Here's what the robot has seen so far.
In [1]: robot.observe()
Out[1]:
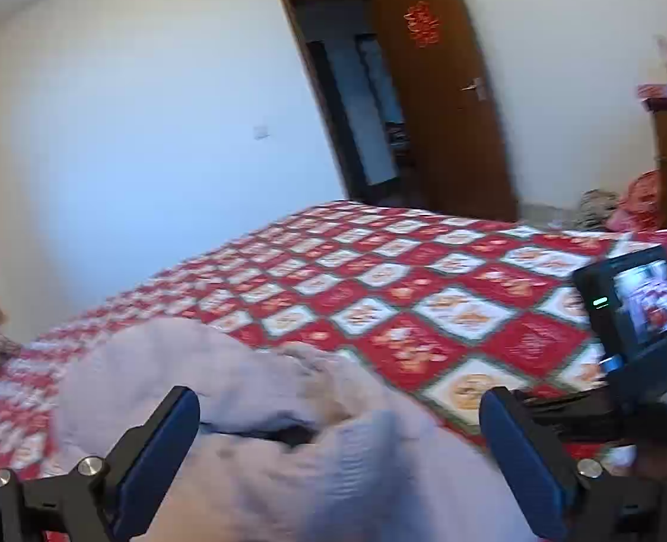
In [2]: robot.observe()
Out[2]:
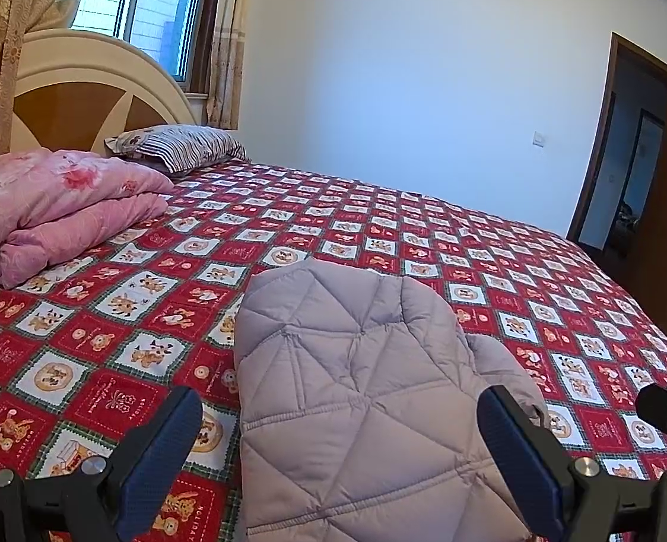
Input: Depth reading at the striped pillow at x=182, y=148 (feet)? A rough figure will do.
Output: 4 ft
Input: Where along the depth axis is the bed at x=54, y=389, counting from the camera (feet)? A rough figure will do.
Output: 1 ft
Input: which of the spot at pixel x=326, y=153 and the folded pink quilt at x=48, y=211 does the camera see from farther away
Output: the spot at pixel x=326, y=153
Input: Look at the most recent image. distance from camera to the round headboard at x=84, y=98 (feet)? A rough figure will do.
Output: 3 ft
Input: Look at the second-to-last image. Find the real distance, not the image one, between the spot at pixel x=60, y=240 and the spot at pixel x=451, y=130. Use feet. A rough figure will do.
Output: 9 ft
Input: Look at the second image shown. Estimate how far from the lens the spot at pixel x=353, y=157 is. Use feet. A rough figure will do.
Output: 8 ft
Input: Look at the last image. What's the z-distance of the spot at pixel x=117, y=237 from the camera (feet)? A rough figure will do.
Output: 2 ft
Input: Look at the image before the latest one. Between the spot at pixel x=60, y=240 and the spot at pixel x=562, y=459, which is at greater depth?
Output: the spot at pixel x=60, y=240
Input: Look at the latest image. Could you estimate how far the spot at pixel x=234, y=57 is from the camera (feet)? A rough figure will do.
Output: 6 ft
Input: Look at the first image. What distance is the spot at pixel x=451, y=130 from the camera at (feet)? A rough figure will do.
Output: 8 ft
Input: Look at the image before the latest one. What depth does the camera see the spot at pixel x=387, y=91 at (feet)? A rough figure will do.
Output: 14 ft
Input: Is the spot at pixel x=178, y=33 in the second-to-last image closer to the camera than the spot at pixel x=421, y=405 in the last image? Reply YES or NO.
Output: NO
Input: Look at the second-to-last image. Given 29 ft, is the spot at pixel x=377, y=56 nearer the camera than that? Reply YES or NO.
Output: YES
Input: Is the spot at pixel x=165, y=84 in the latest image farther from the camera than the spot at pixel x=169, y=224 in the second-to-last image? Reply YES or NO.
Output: NO
